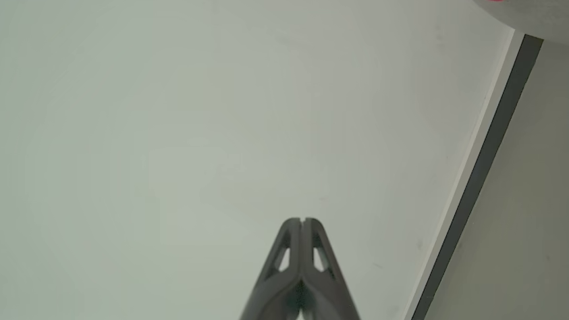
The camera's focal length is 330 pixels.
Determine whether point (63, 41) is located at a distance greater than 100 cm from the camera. no
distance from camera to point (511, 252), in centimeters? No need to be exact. 63 cm
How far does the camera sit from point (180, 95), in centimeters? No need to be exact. 67 cm
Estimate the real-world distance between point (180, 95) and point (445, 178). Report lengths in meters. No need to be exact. 0.60 m
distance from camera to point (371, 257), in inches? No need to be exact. 33 in
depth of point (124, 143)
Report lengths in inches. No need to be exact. 28 in
